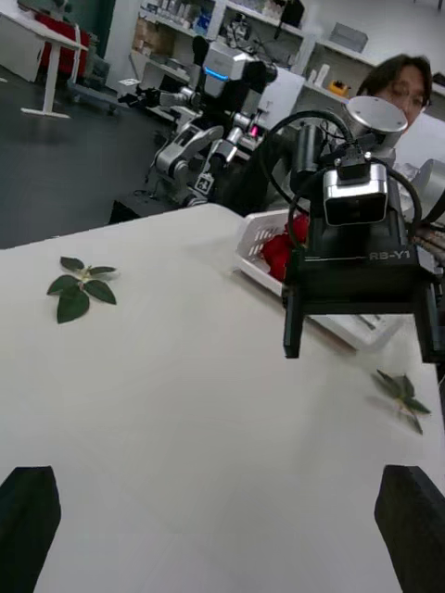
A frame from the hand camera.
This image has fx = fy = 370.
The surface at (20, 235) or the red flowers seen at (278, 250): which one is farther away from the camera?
surface at (20, 235)
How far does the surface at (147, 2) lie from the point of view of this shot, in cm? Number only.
561.6
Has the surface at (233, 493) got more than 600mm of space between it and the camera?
no
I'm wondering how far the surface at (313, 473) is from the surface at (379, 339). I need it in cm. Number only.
32.2
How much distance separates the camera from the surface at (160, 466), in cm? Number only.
36.2
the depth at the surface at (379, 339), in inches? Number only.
26.0
